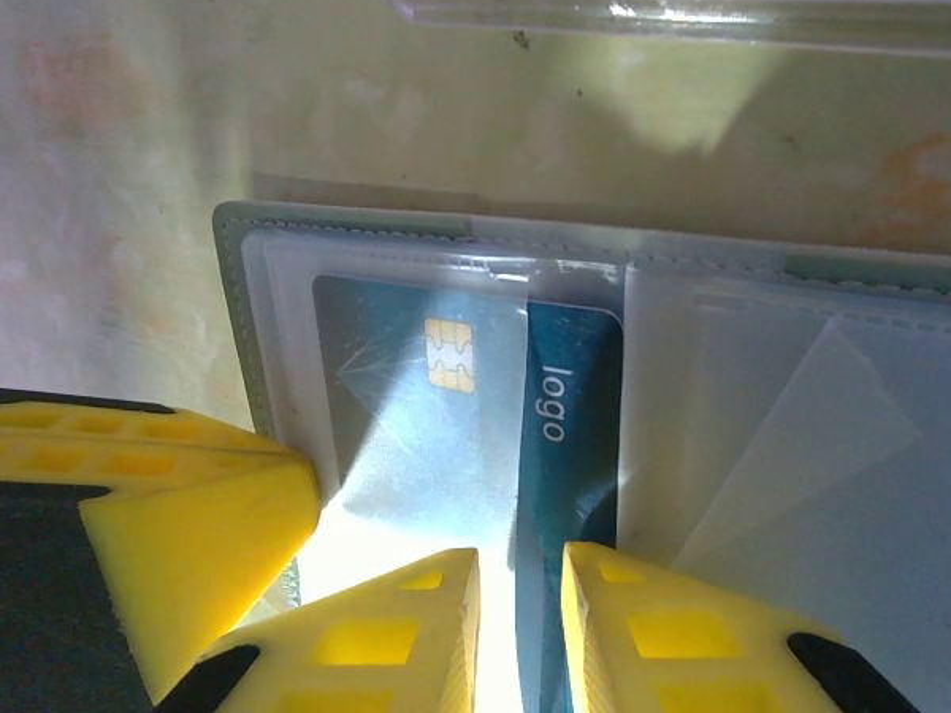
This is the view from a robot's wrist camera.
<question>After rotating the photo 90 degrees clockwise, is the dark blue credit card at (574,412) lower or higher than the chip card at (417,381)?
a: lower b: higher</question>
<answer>a: lower</answer>
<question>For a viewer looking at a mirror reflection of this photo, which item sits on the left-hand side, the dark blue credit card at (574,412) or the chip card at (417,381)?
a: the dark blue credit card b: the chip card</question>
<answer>a: the dark blue credit card</answer>
